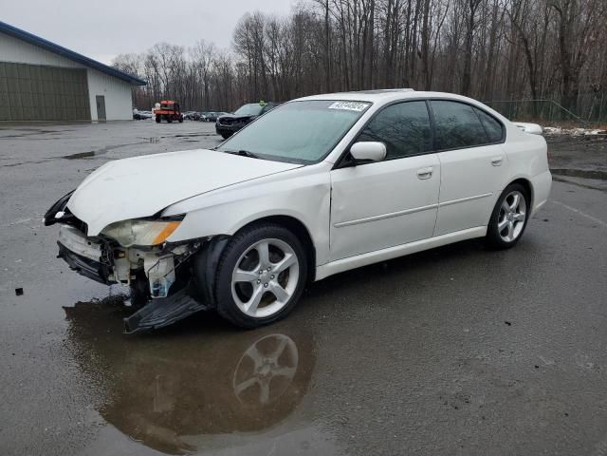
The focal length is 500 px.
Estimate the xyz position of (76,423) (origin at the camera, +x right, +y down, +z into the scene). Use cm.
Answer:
(-115, 98, 251)

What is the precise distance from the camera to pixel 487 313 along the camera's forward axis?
3.83m

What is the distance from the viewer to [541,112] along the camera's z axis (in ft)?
102

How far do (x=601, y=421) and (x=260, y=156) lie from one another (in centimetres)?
294

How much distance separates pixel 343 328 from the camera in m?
3.59

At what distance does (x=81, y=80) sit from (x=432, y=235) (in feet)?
157

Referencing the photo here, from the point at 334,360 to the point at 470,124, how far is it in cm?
297

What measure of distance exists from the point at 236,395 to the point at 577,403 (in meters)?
1.86

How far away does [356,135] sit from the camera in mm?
3965

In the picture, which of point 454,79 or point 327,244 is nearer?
point 327,244

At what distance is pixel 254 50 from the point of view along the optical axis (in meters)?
78.9

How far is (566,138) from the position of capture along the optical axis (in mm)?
22219

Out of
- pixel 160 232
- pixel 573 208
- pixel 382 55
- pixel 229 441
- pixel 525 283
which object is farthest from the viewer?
pixel 382 55

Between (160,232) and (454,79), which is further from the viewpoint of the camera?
(454,79)

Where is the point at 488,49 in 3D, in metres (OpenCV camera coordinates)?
(17.93, -17.20, 48.06)

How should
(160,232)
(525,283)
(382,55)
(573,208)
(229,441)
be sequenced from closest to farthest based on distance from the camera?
(229,441)
(160,232)
(525,283)
(573,208)
(382,55)

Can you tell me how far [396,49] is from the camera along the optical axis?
1900 inches

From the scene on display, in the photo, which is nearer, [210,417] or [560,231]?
[210,417]

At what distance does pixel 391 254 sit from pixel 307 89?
2659 inches

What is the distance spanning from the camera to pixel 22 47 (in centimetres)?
4094

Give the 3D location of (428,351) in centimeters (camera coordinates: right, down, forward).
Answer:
(82, 81, 328)

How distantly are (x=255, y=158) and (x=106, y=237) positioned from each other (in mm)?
1375

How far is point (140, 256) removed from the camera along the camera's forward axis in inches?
128
